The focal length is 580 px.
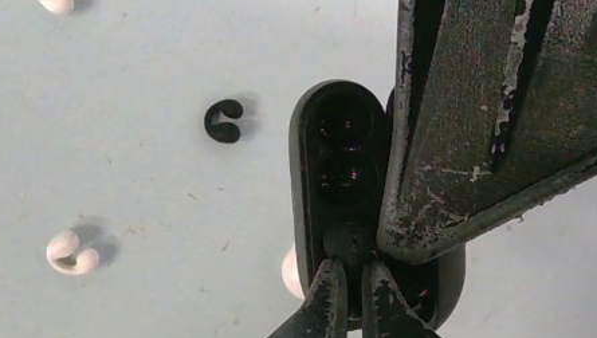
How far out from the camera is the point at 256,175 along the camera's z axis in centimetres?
37.0

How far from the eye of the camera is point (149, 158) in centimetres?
35.3

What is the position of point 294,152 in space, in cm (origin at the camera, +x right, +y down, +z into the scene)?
(-0.1, -0.4, 15.2)

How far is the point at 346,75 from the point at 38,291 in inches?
8.92

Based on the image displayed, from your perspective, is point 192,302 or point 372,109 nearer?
point 372,109

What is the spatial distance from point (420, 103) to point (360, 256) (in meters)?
0.043

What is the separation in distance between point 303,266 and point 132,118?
0.225 meters

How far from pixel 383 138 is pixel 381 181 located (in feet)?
0.037

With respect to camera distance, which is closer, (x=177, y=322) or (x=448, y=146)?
(x=448, y=146)

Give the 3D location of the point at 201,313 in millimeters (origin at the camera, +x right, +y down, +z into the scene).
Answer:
(-60, 91, 364)

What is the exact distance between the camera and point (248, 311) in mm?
372

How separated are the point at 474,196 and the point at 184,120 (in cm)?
26.2

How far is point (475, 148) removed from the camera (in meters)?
0.117

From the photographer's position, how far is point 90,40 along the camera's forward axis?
0.342 metres

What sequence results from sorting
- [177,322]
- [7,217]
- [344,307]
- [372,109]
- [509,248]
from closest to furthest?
[344,307] < [372,109] < [7,217] < [177,322] < [509,248]

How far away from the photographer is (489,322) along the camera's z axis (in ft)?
1.387

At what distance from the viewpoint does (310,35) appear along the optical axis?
0.376 meters

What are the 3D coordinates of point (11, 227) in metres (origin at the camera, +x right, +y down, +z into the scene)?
(-0.158, 0.033, 0.334)

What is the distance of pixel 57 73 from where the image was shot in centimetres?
33.8

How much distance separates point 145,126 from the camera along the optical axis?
351mm

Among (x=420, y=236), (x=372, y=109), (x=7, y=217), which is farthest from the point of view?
(x=7, y=217)

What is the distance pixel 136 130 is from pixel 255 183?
0.077m
